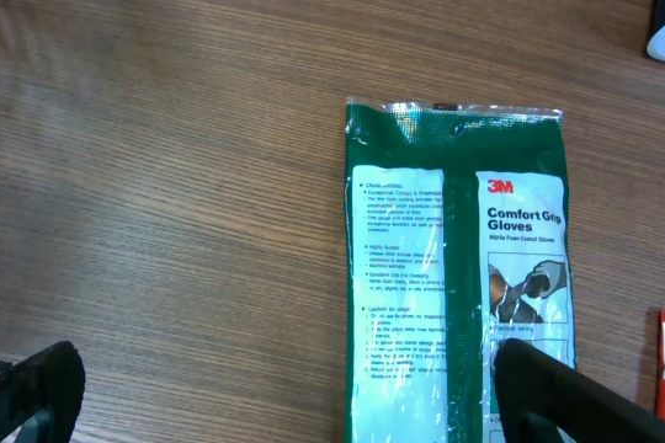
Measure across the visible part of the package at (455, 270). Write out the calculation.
True size ≈ 12.8 cm
Opposite edges: (349, 271), (569, 270)
Size in pixels = √((569 - 349)² + (271 - 270)²) = 220 px
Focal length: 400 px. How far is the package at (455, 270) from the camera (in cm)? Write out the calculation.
Depth = focal length · true size / size in pixels = 400 · 12.8 / 220 = 23.3 cm
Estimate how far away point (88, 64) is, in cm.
24.2
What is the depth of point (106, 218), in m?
0.231
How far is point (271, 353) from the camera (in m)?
0.226
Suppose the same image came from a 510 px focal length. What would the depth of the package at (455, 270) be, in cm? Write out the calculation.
Depth = focal length · true size / size in pixels = 510 · 12.8 / 220 = 29.7 cm
